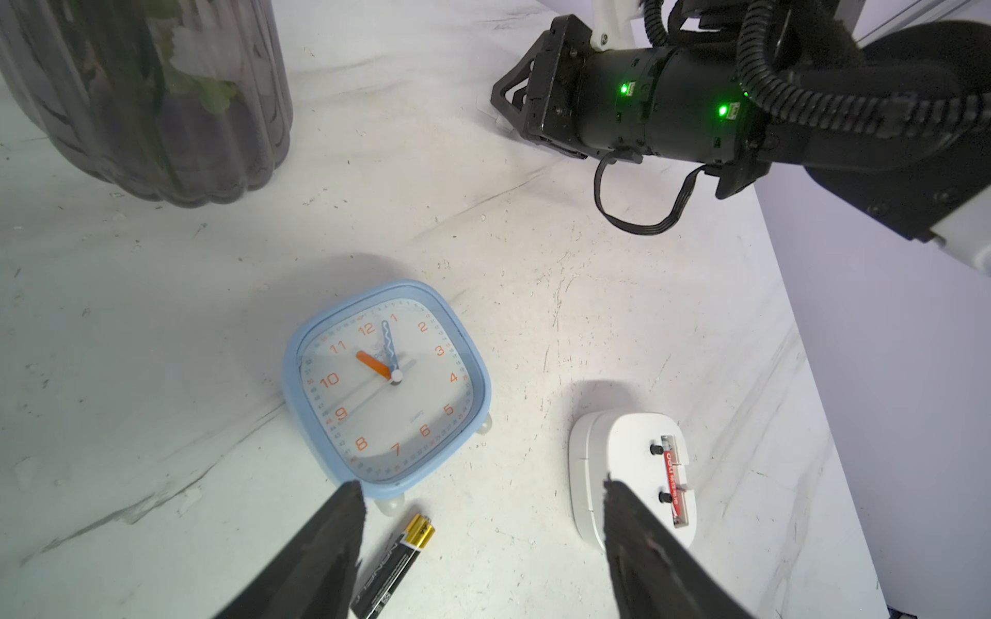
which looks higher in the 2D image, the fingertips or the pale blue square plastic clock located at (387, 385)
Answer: the pale blue square plastic clock located at (387, 385)
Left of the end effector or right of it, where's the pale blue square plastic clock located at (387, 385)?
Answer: left
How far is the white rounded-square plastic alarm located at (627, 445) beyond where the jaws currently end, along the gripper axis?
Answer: 11.2 cm
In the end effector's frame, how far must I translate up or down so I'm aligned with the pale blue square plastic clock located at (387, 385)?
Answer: 2.7 cm down
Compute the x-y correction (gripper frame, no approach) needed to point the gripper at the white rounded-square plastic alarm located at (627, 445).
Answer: 9.7 cm right and 10.3 cm down
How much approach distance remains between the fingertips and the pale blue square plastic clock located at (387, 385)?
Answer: 7.9 cm
